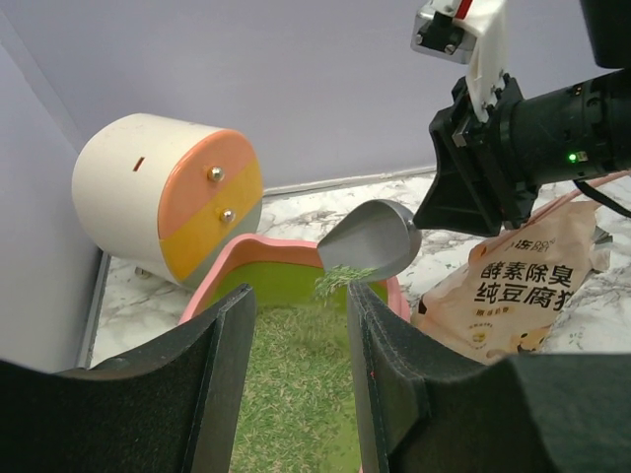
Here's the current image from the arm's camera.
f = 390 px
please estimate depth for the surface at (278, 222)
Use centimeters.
~76.8 cm
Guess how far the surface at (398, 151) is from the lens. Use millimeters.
~861 mm
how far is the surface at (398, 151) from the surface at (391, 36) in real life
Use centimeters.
~24.7 cm
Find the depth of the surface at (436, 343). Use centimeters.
~8.7 cm
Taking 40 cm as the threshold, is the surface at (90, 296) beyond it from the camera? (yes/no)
yes
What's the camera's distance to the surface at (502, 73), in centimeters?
~24.0 cm
